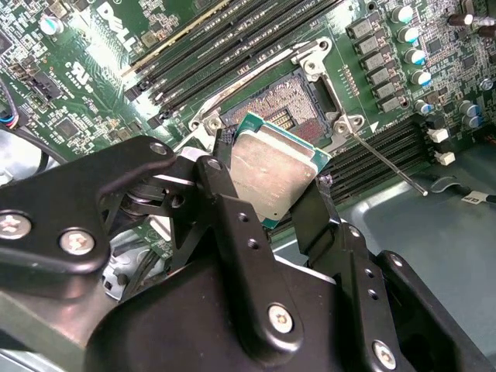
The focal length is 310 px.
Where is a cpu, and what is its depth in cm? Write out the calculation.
Pixel: (275, 175)
Edge pixels: (234, 138), (301, 193)
Apparent size = √((301 - 234)² + (193 - 138)²) = 87 px
Physical size ≈ 4.3 cm
Distance from the camera = focal length · physical size / apparent size = 310 · 4.3 / 87 = 15.3 cm
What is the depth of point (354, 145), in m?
0.217
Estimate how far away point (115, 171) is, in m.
0.089
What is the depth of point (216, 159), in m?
0.128
